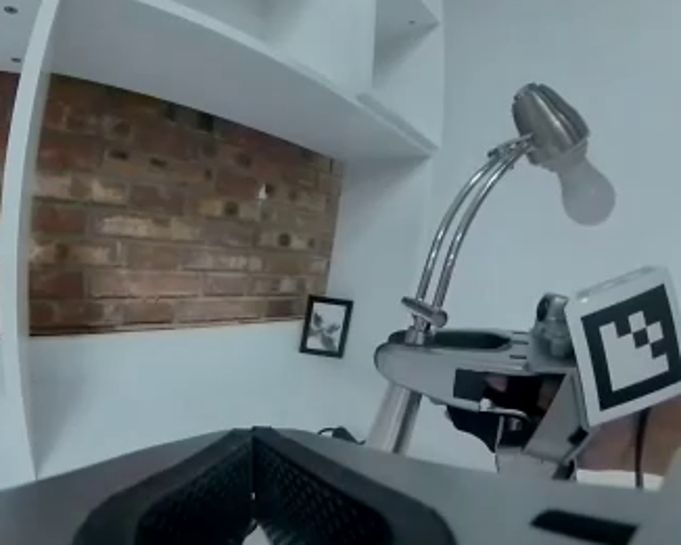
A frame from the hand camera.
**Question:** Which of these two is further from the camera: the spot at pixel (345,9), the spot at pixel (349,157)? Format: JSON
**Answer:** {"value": "spot at pixel (349,157)"}

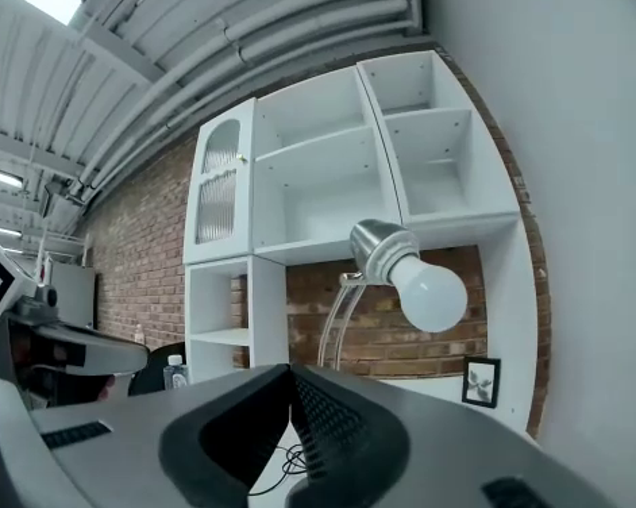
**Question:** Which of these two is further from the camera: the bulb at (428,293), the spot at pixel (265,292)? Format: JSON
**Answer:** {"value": "spot at pixel (265,292)"}

